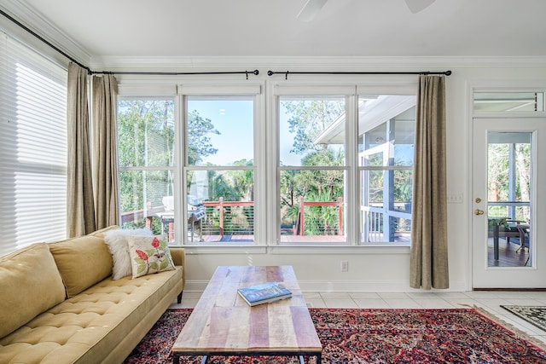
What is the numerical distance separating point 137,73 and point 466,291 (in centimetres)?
451

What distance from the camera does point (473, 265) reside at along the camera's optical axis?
119 inches

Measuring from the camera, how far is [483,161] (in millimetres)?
3039

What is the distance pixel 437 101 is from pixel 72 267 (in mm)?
3799

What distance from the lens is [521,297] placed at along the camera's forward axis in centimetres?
286

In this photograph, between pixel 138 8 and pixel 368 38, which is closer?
pixel 138 8

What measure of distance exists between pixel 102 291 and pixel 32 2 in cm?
235

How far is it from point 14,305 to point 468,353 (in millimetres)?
2948

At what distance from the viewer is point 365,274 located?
305 centimetres

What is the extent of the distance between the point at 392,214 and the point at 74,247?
318 centimetres

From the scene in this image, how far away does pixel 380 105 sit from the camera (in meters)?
3.14

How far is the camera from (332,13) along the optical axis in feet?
7.23

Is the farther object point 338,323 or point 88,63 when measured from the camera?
point 88,63

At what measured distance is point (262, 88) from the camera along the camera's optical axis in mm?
3041

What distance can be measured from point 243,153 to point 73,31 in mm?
1988

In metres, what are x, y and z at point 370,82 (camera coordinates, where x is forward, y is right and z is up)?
(3.03, 1.13, 1.15)

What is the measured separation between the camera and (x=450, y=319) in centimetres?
240

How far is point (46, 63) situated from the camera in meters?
2.43

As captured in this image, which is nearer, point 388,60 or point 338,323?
point 338,323

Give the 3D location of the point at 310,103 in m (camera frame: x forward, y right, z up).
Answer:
(3.11, 0.45, 0.93)

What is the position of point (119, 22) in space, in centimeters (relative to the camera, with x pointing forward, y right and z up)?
(236, -138, 143)
